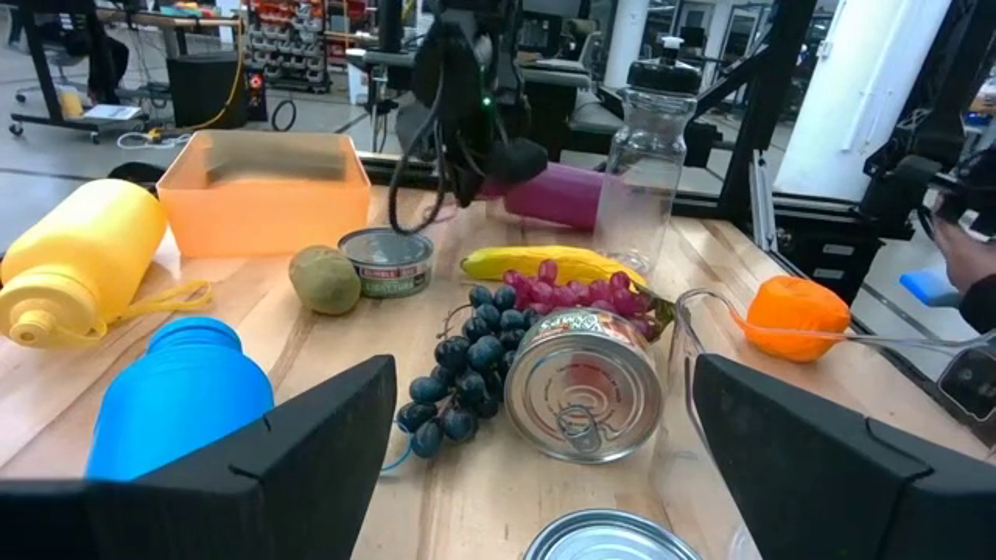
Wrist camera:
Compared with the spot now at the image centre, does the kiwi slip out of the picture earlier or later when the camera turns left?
later
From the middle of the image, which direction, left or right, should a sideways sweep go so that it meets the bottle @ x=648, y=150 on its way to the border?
right
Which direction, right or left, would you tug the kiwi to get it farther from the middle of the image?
left
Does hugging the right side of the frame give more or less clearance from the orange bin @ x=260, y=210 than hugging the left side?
more
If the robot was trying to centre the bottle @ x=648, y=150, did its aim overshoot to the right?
no
